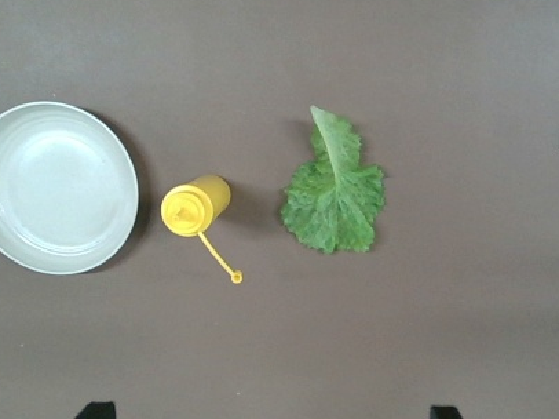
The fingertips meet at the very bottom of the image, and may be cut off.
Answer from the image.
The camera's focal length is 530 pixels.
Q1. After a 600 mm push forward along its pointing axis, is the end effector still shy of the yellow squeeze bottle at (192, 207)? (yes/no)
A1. no

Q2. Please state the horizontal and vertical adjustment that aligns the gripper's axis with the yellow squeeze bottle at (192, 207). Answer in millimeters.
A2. left: 95 mm and up: 38 mm

